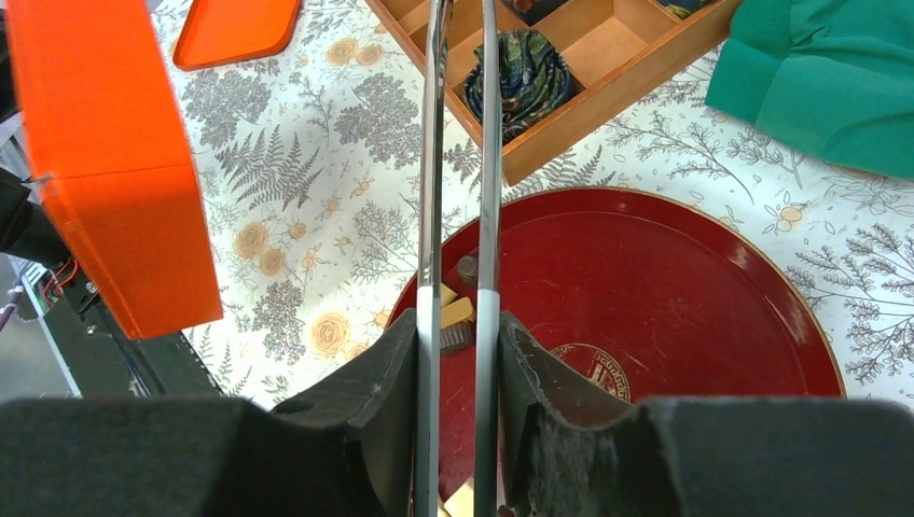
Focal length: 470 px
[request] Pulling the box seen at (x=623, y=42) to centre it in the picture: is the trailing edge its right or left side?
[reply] right
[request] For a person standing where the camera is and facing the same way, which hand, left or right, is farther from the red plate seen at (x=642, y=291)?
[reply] left
